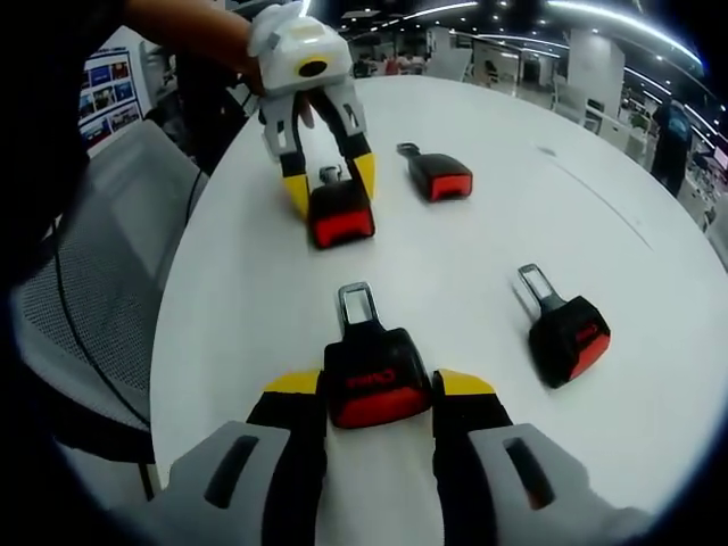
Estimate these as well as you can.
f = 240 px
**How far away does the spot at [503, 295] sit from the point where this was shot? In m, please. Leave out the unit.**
0.153

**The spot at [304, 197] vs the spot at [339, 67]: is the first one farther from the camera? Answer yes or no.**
yes

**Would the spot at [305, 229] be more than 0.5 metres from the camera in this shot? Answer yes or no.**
no

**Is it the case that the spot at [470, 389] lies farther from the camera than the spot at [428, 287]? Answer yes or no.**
no

